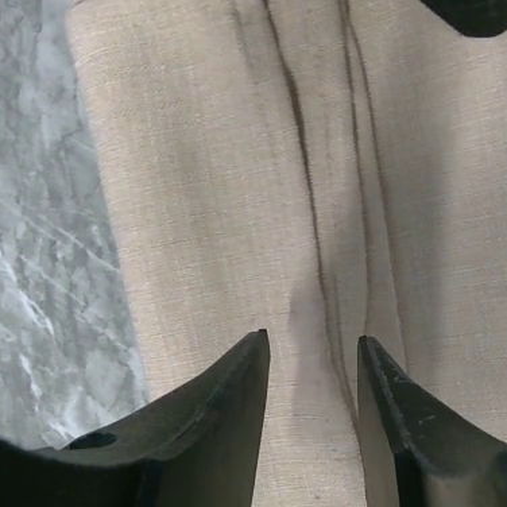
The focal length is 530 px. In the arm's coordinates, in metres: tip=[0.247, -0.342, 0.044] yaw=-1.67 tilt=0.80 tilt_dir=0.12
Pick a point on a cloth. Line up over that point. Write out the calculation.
Cloth: at (332, 169)
Going straight down, the gripper lands at: (329, 332)
Error right in the picture ≈ 0.001 m
Error up in the picture ≈ 0.051 m
Picture right, in the arm's axes = (cos(yaw), sin(yaw)) = (cos(-1.67), sin(-1.67)) = (-0.099, -0.995)
Picture up, in the arm's axes = (-sin(yaw), cos(yaw)) = (0.995, -0.099)
Move = error right × picture right + error up × picture up = 0.001 × (-0.099, -0.995) + 0.051 × (0.995, -0.099) = (0.051, -0.006) m
New position = tip + move = (0.247, -0.342) + (0.051, -0.006) = (0.298, -0.348) m
Distance to move = √(0.051² + (-0.006)²) = 0.051 m
Lined up before the move (within 0.02 m)? 0.051 ≥ 0.02, so no
